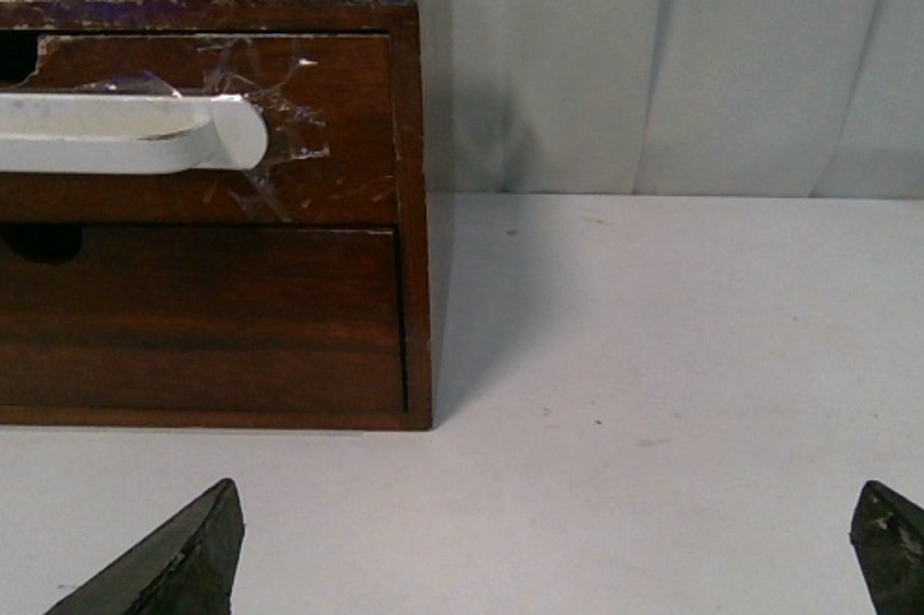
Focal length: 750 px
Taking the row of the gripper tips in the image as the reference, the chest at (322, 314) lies above it.
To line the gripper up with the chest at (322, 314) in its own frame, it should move 8.0 centimeters left and 10.0 centimeters down.
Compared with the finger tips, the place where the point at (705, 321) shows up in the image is higher.
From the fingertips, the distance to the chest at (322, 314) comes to 26.7 centimeters.
